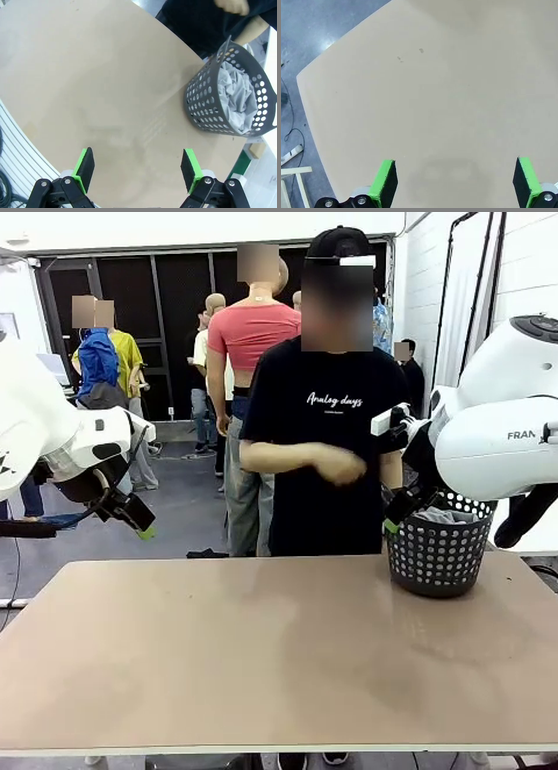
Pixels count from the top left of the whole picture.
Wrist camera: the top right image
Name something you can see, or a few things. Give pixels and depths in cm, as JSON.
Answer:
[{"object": "tan table", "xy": [467, 65], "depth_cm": 45.0}]

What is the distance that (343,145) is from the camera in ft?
1.673

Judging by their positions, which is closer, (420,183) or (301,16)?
(420,183)

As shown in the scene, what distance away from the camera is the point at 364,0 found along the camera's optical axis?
1718 mm

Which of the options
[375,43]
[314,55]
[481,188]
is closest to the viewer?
[481,188]

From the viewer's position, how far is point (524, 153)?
38.4 centimetres

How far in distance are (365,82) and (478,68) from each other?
0.871ft

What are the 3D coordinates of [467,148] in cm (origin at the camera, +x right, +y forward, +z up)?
(9.4, 42.0, -8.8)

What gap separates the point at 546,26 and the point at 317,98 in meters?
0.603

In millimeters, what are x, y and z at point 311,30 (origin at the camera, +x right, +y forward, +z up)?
(-1046, 1861, 692)

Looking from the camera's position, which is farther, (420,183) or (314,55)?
(314,55)

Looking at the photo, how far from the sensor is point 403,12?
0.523 m

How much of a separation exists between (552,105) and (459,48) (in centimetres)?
23.1

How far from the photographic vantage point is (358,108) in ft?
1.686

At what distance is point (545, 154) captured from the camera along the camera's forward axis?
0.370m

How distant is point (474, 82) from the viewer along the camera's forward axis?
43.9 cm

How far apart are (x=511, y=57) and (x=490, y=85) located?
0.076 metres

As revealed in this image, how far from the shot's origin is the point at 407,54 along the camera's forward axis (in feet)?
1.633
